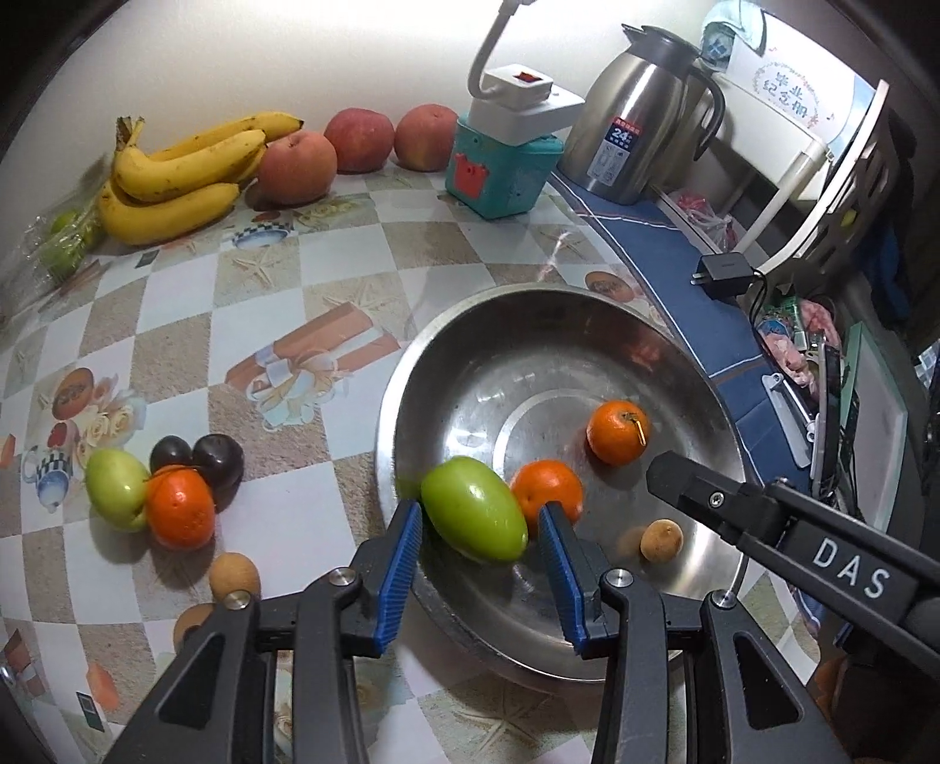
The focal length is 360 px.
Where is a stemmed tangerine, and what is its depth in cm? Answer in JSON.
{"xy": [618, 432], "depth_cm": 18.3}
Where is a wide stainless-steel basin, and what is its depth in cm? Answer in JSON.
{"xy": [694, 377], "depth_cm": 22.3}
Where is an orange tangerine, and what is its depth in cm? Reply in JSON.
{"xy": [180, 510], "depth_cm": 10.8}
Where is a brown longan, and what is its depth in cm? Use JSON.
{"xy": [234, 576], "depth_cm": 11.4}
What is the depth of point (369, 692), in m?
0.12
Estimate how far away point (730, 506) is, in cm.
9.0
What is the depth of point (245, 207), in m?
0.24
